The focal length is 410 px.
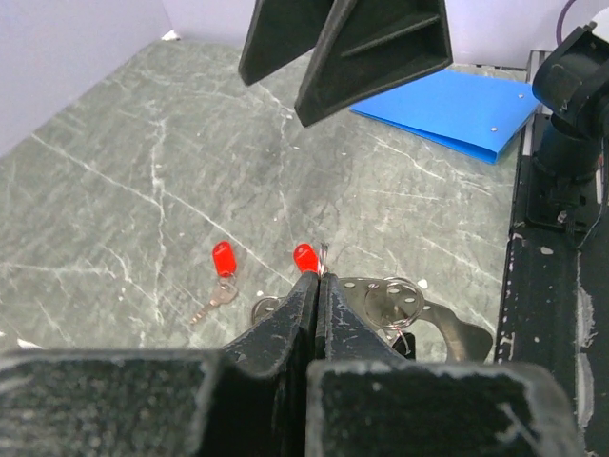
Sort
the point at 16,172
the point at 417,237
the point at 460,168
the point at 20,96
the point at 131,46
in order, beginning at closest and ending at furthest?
the point at 417,237 → the point at 460,168 → the point at 16,172 → the point at 20,96 → the point at 131,46

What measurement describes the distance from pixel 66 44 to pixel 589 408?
85.2 cm

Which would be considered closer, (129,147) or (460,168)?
(460,168)

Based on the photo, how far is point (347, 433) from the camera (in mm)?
30

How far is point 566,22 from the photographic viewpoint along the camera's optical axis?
592 mm

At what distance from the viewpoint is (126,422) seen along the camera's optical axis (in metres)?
0.032

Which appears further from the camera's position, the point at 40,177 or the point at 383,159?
the point at 40,177

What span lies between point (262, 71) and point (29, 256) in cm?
38.7

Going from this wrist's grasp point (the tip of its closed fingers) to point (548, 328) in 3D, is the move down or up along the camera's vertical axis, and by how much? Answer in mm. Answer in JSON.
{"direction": "down", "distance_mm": 69}

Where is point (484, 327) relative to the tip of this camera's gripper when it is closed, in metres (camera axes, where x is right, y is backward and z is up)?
(0.154, -0.203, -0.069)

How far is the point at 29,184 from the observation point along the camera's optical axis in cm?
58.7

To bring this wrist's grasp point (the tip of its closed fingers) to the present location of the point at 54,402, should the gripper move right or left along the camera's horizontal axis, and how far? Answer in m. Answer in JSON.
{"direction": "left", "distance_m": 0.026}

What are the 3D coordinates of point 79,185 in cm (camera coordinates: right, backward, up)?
(-29.7, -57.0, 5.7)

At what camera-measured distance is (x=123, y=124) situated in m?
0.656

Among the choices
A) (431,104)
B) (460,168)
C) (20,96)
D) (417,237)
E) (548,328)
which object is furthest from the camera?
(20,96)

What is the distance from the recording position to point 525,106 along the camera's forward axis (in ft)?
1.700

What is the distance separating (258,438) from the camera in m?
0.050

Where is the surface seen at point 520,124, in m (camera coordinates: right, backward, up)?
(0.273, -0.494, 0.131)

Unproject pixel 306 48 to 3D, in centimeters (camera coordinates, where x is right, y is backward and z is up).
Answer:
(0.2, -28.1, 12.3)

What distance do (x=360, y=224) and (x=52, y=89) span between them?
0.571m

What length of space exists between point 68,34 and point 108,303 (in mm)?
509

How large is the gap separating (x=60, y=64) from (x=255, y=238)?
502 millimetres

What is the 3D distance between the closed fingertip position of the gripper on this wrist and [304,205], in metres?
0.338

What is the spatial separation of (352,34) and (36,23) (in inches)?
26.37

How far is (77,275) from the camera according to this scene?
465 millimetres

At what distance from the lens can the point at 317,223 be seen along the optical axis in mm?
463

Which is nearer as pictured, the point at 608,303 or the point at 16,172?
the point at 608,303
